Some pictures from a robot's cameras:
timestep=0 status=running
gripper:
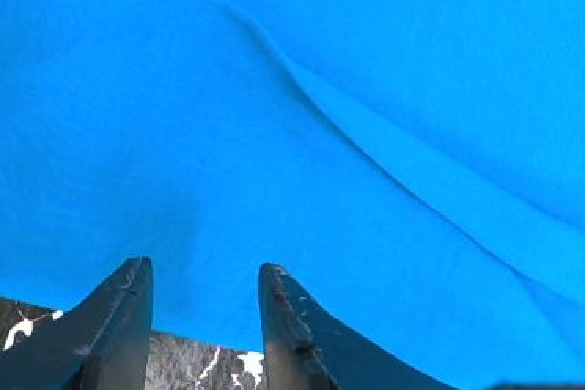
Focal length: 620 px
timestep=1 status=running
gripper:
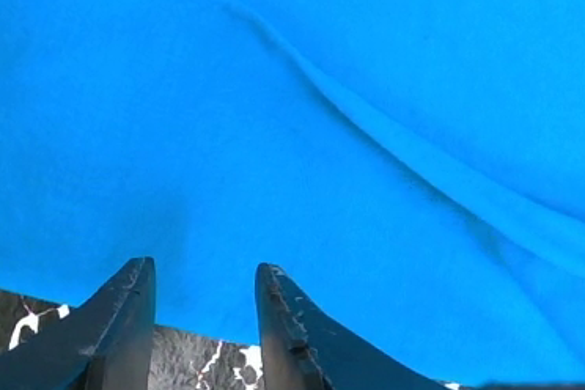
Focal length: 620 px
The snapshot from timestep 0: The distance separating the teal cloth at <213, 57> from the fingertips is 89 mm.
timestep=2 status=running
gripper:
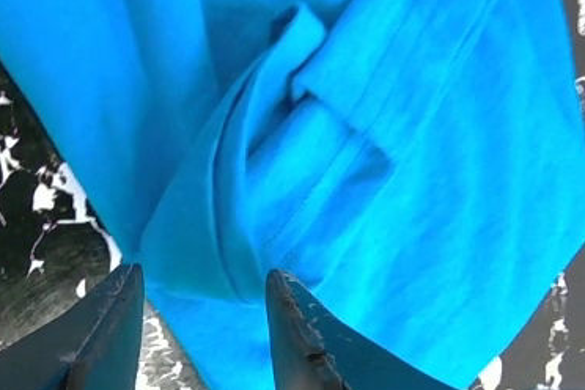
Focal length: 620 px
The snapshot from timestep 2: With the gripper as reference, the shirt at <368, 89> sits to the right.
